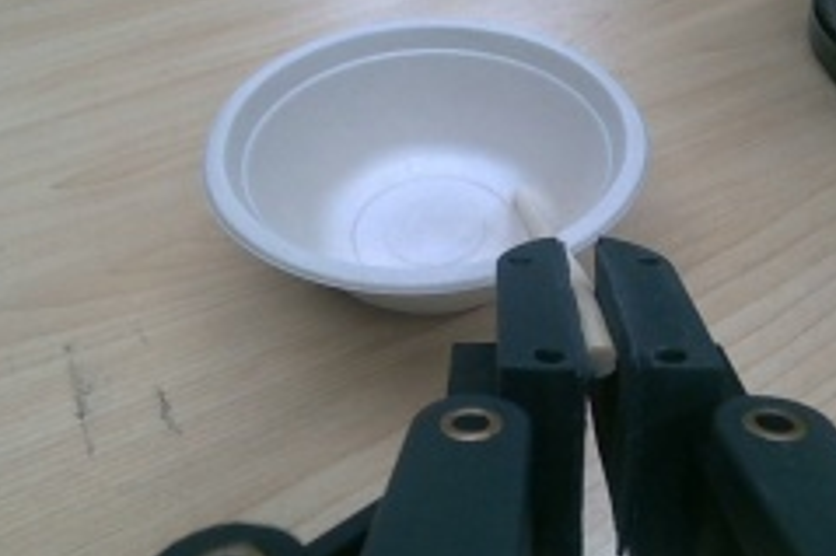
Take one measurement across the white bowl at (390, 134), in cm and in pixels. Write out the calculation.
Physical size ≈ 12.3 cm
Opposite edges: (208, 166), (645, 166)
Size in pixels = 645 - 208 = 437 px
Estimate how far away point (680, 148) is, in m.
0.297
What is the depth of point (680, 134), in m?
0.304
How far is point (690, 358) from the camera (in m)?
0.080
